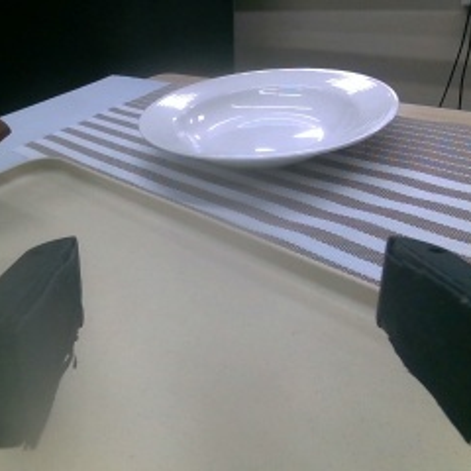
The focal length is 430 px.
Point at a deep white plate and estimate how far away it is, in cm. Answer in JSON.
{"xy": [263, 118], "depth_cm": 39.8}
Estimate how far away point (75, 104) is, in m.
0.549
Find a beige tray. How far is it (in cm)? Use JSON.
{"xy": [240, 375], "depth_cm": 18.1}
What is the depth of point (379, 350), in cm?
18.1
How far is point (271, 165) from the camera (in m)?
0.316
